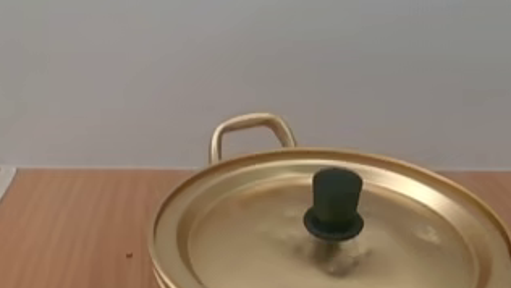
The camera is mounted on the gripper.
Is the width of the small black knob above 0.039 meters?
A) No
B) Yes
A
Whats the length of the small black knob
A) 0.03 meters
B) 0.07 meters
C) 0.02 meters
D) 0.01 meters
A
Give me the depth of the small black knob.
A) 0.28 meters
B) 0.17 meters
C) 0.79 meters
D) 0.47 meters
A
